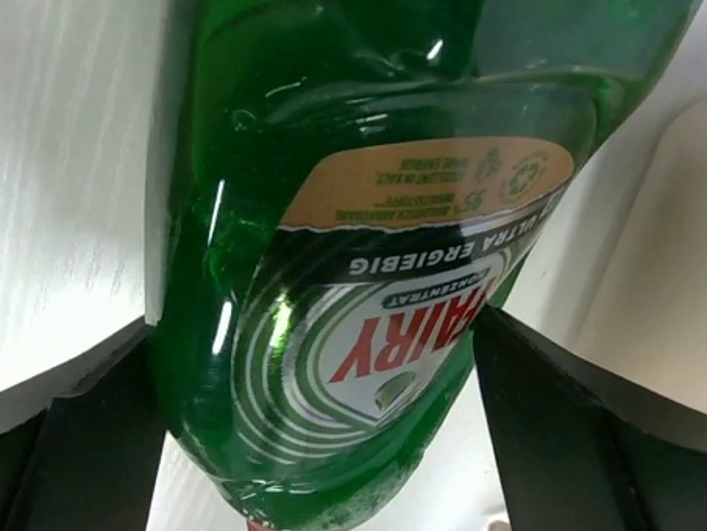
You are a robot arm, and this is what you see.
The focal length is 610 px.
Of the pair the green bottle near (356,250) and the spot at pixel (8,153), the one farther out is the spot at pixel (8,153).
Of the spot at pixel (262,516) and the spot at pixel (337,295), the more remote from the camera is the spot at pixel (262,516).
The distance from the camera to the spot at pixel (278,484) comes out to 130 millimetres.
